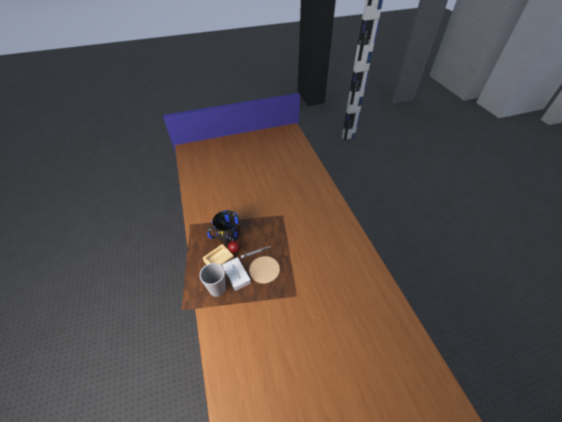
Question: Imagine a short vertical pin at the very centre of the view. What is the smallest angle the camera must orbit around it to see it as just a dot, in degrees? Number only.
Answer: 41

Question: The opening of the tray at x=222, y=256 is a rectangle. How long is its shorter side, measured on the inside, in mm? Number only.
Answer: 53

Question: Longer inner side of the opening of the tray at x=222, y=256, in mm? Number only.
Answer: 70

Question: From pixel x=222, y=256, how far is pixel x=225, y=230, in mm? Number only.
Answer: 124

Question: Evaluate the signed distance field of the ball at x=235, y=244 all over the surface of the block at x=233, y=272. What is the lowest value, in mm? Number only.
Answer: 29

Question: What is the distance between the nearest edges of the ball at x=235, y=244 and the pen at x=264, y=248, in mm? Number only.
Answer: 19

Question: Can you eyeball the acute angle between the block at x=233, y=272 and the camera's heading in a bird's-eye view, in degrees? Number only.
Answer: 29

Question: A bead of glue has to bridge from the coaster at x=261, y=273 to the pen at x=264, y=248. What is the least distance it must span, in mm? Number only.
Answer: 23

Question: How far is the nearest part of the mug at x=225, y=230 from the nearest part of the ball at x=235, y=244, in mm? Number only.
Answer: 9

